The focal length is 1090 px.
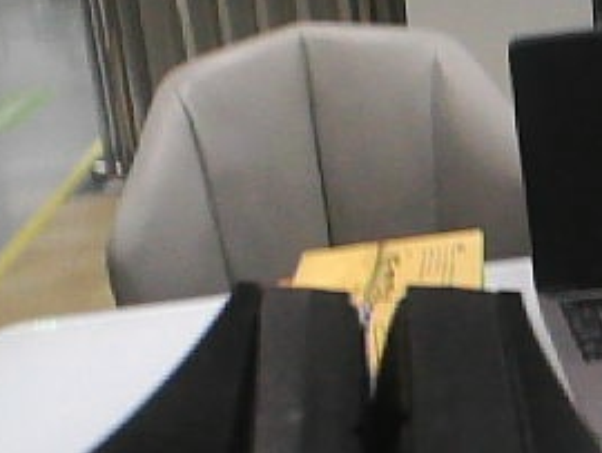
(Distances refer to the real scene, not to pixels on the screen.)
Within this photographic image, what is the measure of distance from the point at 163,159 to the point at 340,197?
206 mm

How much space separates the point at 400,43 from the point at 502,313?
44.87 inches

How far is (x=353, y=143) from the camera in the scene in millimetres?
1229

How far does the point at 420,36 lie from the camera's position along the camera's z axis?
1.24 meters

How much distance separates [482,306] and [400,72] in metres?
1.12

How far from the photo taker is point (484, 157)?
1.15m

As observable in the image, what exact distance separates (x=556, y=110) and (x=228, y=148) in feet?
1.51

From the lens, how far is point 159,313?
0.97 m

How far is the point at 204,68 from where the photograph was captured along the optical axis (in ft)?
4.02

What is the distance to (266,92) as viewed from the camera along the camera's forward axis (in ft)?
4.00

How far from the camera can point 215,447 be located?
0.09 m

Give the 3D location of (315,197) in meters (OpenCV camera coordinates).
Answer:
(0.016, -0.033, 1.239)

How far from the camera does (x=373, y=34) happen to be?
4.063 ft

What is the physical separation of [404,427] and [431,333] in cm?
1.6

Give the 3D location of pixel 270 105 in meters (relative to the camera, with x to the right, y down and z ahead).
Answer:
(-0.034, -0.135, 1.221)

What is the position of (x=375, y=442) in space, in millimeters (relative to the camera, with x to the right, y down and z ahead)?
(7, 20, 103)

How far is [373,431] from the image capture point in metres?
0.10

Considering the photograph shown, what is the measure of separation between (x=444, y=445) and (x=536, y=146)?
0.78 metres
